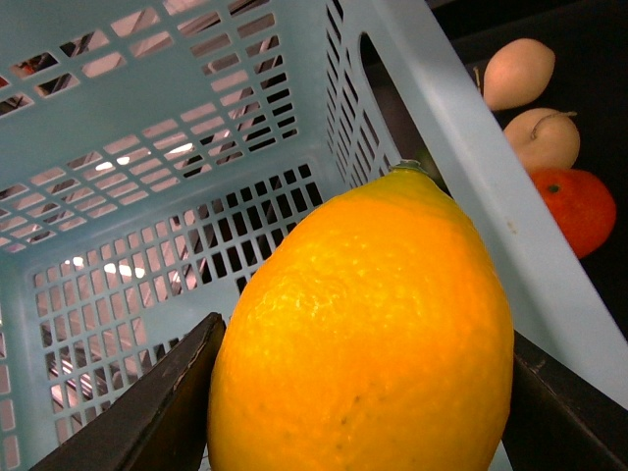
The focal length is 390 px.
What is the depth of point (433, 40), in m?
0.135
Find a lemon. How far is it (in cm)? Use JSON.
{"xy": [373, 335], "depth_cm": 6.4}
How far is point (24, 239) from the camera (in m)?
0.322
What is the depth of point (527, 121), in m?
0.431
